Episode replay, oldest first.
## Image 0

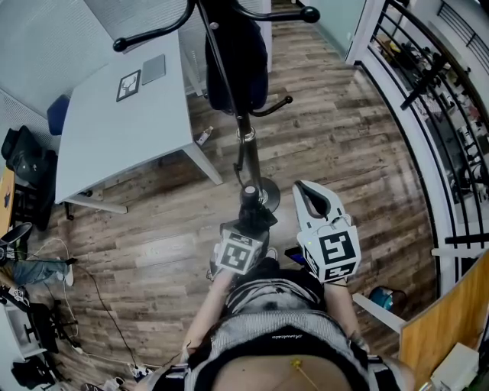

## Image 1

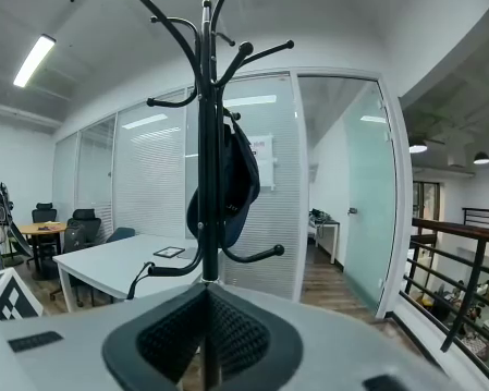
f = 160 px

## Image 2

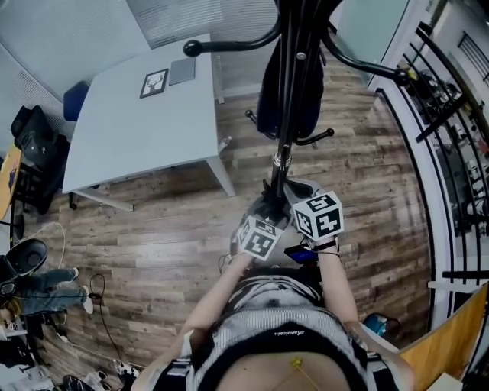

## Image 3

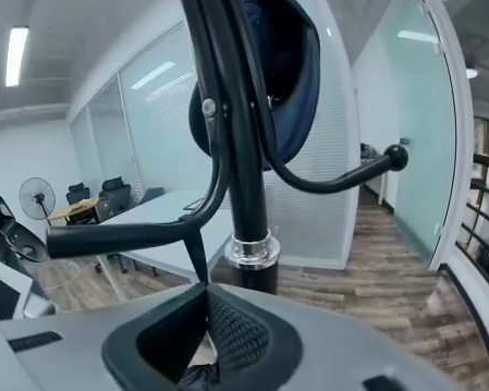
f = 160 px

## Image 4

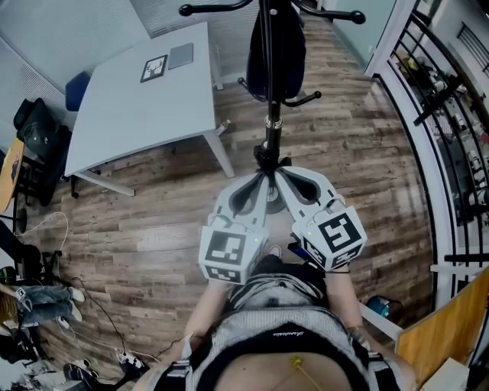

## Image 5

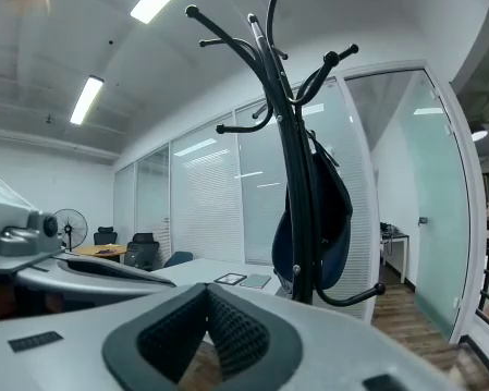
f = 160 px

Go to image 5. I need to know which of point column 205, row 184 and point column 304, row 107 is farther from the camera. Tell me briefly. Point column 205, row 184 is further.
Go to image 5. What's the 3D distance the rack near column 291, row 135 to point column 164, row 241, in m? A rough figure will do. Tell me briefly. I get 2.3 metres.
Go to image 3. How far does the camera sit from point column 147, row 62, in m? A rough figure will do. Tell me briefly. 1.3 metres from the camera.
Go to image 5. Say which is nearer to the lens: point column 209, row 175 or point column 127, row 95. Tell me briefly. Should be point column 209, row 175.
